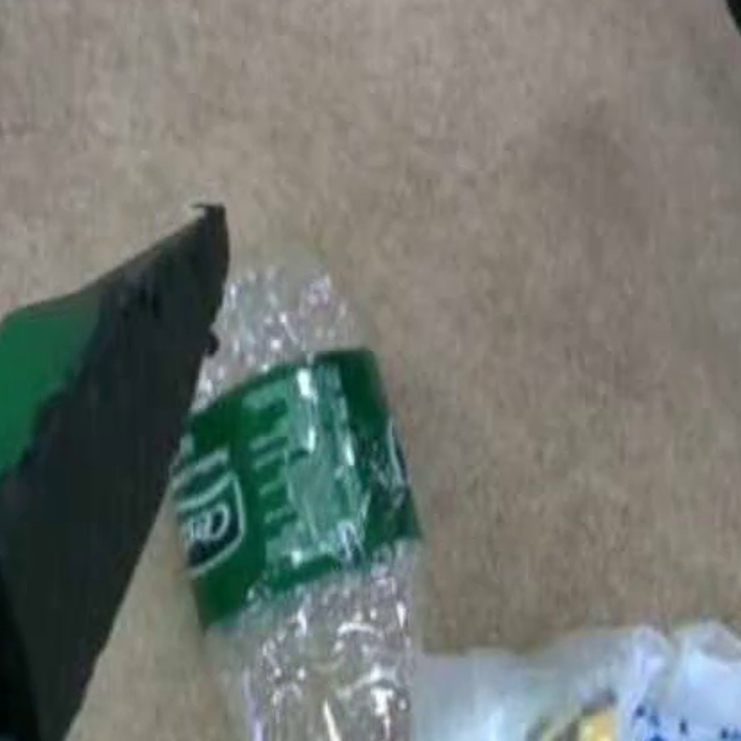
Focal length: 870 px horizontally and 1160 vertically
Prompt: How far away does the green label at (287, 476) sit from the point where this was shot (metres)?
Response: The camera sees the green label at (287, 476) at a depth of 0.285 m.

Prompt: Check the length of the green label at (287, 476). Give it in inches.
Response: Tip to tip, the green label at (287, 476) measures about 3.0 in.

